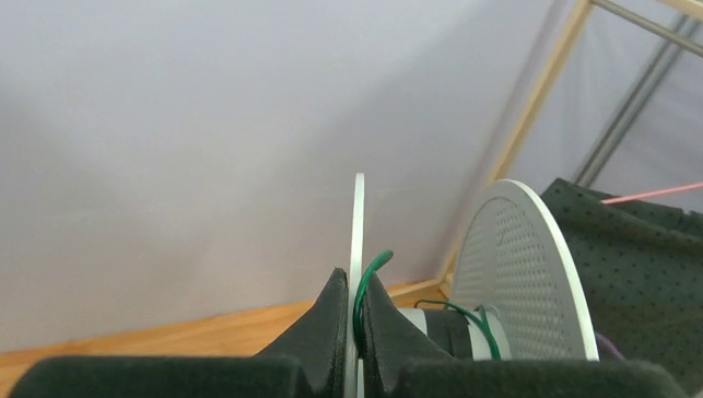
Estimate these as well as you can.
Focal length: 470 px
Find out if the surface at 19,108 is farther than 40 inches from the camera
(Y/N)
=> N
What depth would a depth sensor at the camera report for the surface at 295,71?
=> around 21.5 inches
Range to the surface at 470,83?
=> around 25.9 inches
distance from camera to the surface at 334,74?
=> around 22.4 inches
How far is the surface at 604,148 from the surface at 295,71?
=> around 23.9 inches
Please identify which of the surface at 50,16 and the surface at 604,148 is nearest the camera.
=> the surface at 50,16
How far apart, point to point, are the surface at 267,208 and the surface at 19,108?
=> around 11.9 inches
